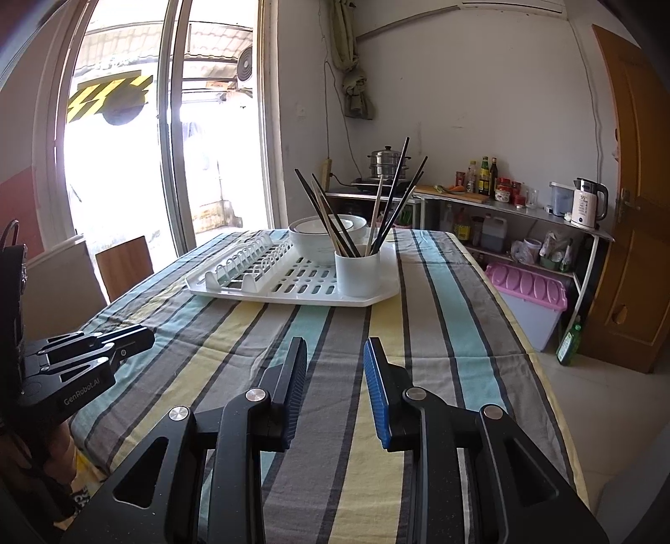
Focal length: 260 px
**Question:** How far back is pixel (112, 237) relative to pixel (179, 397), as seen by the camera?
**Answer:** About 720 millimetres.

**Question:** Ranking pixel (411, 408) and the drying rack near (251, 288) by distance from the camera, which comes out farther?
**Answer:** The drying rack near (251, 288) is the more distant one.

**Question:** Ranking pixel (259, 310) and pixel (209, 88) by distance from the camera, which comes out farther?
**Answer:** That's pixel (209, 88).

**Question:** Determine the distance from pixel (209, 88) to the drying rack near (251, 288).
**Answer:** Somewhere around 3389 millimetres.

